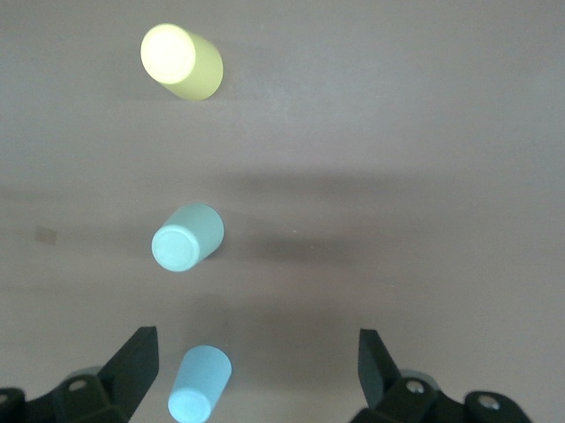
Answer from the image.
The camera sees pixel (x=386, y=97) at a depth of 41.8 centimeters.
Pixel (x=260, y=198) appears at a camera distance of 45.4 centimeters.
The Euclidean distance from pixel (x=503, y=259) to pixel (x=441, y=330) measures 12.9 centimeters.
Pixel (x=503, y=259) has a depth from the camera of 45.6 centimeters.
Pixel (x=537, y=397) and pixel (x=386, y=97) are 48.9 centimeters apart.
